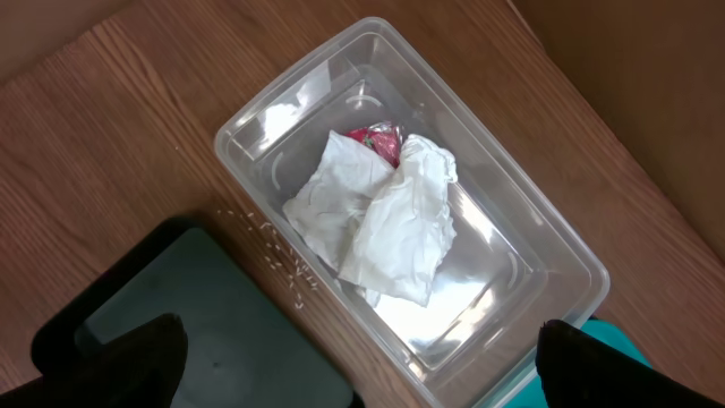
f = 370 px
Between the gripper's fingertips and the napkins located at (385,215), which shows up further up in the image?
The napkins located at (385,215)
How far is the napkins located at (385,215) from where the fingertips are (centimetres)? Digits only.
24.9
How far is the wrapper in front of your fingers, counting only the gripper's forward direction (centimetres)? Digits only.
31.3
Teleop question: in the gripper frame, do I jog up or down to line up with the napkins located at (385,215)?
down
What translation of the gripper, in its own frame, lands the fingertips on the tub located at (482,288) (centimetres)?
right: 12.9, down: 18.8 and forward: 25.1
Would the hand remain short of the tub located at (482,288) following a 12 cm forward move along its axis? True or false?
True
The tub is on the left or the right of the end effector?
right
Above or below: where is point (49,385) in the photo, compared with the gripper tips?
Below
